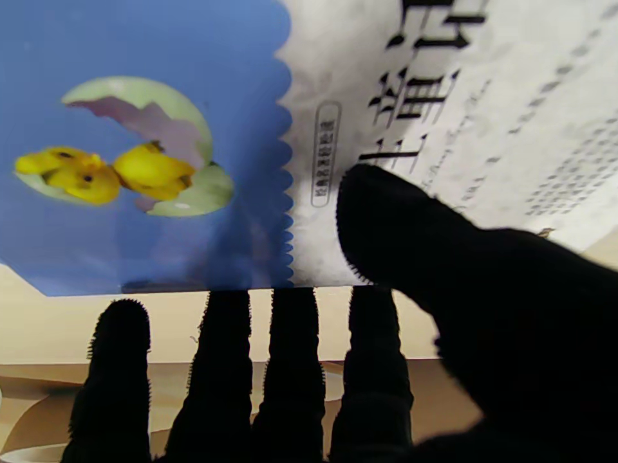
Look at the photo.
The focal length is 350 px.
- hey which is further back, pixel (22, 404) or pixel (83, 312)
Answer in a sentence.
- Comparing how far pixel (22, 404) and pixel (83, 312) are from the camera, the farther is pixel (22, 404).
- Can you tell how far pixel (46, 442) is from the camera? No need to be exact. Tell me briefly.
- Pixel (46, 442) sits 29 centimetres from the camera.
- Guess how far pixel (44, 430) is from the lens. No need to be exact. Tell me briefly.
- The image puts pixel (44, 430) at a depth of 30 centimetres.
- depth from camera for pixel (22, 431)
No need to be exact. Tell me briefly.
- The depth at pixel (22, 431) is 30 centimetres.
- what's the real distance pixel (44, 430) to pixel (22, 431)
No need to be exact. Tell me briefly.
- The Euclidean distance from pixel (44, 430) to pixel (22, 431) measures 2 centimetres.
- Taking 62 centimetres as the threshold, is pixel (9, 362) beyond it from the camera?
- no
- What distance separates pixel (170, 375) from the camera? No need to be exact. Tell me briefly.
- Measured from the camera, pixel (170, 375) is 32 centimetres away.
